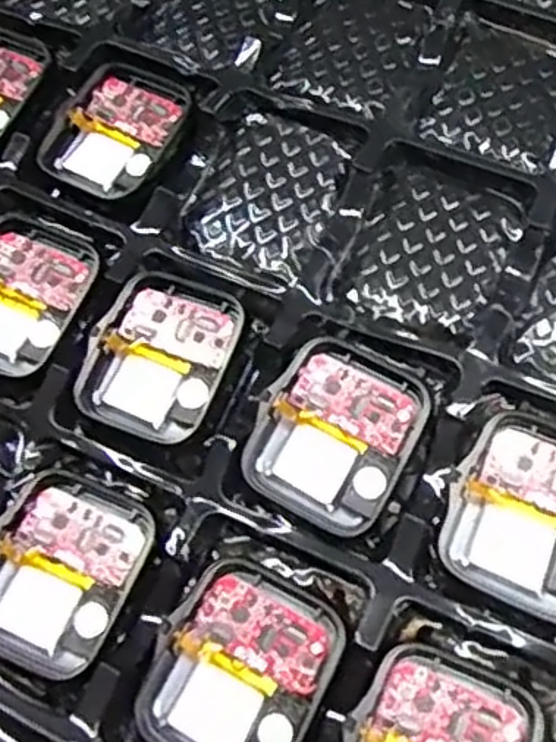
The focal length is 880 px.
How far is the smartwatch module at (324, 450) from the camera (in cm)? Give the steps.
Endpoints: (372, 354), (292, 514)
True span ~ 4.4 cm
Span in the image = sqrt((372 - 292)**2 + (514 - 354)**2) = 179 px
Depth = focal length * true span / span in the image = 880 * 4.4 / 179 = 21.6 cm
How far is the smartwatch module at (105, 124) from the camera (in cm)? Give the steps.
Endpoints: (143, 71), (85, 193)
True span ~ 4.0 cm
Span in the image = sqrt((143 - 85)**2 + (193 - 71)**2) = 135 px
Depth = focal length * true span / span in the image = 880 * 4.0 / 135 = 26.1 cm
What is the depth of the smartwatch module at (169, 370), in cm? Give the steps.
Endpoints: (185, 280), (127, 433)
True span ~ 4.2 cm
Span in the image = sqrt((185 - 127)**2 + (433 - 280)**2) = 164 px
Depth = focal length * true span / span in the image = 880 * 4.2 / 164 = 22.5 cm
